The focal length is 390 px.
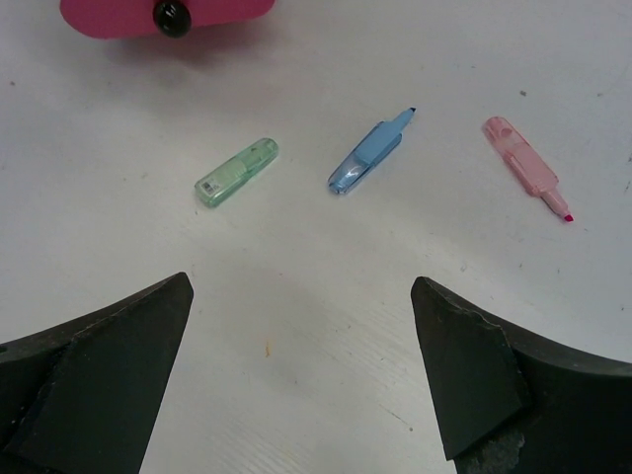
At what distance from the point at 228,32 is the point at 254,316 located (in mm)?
316

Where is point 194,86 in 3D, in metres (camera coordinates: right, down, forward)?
(-0.127, -0.162, 0.398)

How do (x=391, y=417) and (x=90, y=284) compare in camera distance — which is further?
(x=90, y=284)

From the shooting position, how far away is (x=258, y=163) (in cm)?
35.4

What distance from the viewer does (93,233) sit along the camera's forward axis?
1.132 ft

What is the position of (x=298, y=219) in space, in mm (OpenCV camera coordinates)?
(-16, -20, 341)

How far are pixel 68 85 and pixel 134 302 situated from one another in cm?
40.8

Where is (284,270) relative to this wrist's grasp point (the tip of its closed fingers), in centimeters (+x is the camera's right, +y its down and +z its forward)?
(-2.0, 0.6, 17.6)

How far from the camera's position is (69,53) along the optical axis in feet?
1.385

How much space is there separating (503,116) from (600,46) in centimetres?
14.1

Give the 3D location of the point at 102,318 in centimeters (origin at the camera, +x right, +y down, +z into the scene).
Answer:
(-5.5, 1.9, 9.8)

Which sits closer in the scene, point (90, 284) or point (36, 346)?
point (36, 346)

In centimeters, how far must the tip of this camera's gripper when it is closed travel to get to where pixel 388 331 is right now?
17.5

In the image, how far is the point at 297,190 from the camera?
0.351m

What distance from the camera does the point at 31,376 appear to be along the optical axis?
68 mm

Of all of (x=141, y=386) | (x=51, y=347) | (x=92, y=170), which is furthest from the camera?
(x=92, y=170)

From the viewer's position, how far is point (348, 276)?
1.053 ft

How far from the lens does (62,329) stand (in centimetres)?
9.1

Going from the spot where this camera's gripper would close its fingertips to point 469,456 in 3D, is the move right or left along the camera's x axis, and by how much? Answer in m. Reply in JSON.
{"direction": "right", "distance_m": 0.045}

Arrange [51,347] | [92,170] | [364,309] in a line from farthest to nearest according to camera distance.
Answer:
[92,170], [364,309], [51,347]

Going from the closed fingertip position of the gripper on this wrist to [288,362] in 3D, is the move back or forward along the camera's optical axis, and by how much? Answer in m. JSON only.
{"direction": "forward", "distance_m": 0.149}

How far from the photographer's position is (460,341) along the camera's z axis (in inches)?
4.07

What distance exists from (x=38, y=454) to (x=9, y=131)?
0.437m

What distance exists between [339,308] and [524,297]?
14.9 centimetres

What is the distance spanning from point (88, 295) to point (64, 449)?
284 millimetres

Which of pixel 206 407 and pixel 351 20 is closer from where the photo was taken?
pixel 206 407

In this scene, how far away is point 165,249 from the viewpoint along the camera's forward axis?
337mm
